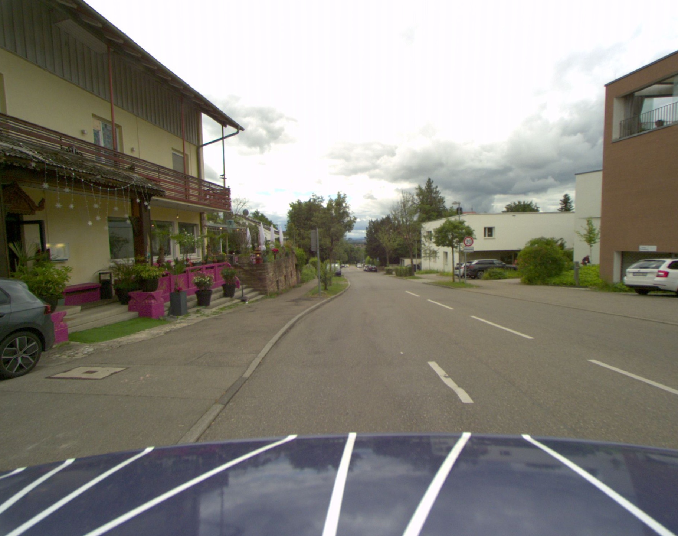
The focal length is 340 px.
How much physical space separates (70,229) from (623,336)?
14773 mm

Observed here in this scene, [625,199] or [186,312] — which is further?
[625,199]

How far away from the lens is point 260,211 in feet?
215

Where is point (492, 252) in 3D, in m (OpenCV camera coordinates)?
(19.38, -1.95, 41.57)

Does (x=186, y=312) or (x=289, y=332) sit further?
(x=186, y=312)

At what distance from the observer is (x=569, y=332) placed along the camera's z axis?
844 centimetres

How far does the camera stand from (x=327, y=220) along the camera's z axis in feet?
67.3

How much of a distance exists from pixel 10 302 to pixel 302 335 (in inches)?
203

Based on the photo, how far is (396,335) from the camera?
8537 millimetres

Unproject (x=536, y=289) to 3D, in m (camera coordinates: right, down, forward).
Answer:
(11.76, 1.28, 19.57)

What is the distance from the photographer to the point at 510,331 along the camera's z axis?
858cm

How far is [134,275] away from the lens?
946 centimetres

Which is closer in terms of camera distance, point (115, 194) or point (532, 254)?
point (115, 194)

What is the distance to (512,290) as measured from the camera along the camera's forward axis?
2058cm

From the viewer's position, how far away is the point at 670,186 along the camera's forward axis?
1573 centimetres

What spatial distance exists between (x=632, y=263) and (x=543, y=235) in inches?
975

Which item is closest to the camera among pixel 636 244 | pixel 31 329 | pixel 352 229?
pixel 31 329

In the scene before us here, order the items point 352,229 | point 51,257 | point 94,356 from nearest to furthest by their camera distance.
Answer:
point 94,356
point 51,257
point 352,229

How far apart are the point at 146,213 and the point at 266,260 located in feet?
24.1

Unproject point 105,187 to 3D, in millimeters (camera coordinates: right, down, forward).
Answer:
(-5574, -1937, 8353)

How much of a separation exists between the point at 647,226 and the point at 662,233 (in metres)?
0.80

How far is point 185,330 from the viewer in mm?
9324

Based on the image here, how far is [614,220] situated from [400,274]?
77.2ft
